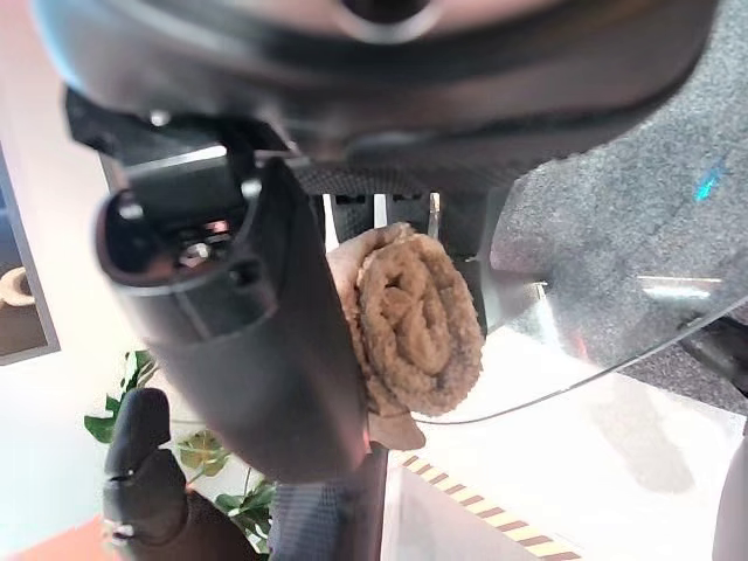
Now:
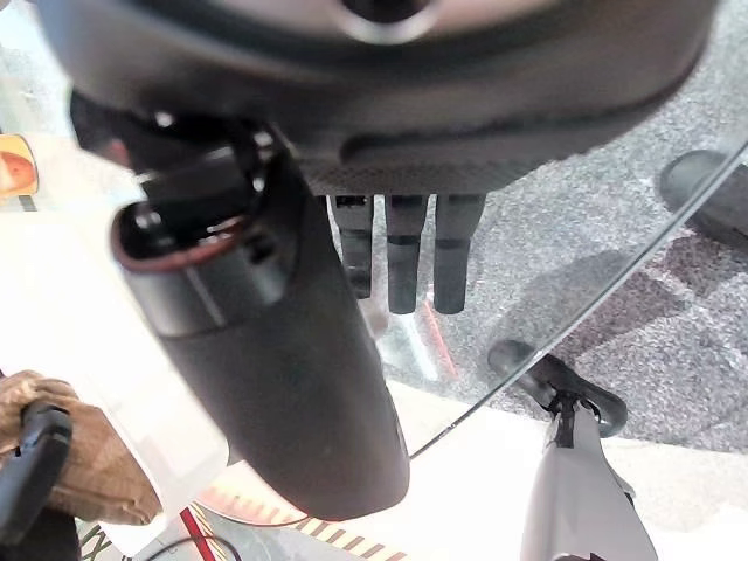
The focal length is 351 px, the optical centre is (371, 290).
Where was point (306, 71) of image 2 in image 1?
on the gripper
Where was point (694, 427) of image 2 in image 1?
out of view
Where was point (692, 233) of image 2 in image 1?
out of view
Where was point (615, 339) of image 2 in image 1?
out of view
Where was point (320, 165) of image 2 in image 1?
on the gripper
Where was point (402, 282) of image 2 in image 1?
moved
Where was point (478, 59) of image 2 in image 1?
on the gripper
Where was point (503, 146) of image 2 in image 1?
on the gripper
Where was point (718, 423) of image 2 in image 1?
out of view
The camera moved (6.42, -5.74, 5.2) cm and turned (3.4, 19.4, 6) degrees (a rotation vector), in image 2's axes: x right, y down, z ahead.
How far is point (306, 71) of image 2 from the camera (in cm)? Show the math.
In image 1: it moves with the camera, so can't triangulate
Depth by eye: about 4.7 cm
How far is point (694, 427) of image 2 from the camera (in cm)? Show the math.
In image 1: out of view, so can't triangulate
Depth by eye: about 50.2 cm
